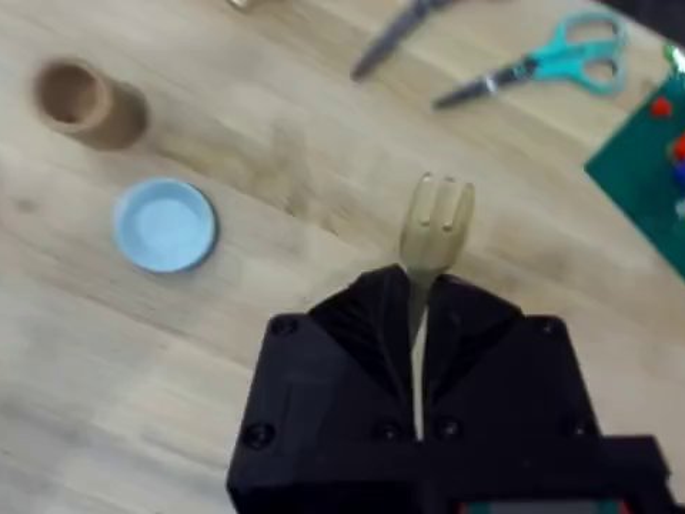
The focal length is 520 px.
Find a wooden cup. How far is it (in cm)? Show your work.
Position in the image: (90, 107)
Endpoints: (72, 138), (104, 75)
Size in pixels = √((104 − 72)² + (138 − 75)²) = 71 px
Physical size ≈ 5.3 cm
Distance from the camera = focal length × physical size / size in pixels = 520 × 5.3 / 71 = 38.8 cm
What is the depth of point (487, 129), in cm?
50.7
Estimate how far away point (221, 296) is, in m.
0.460
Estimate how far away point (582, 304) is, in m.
0.519
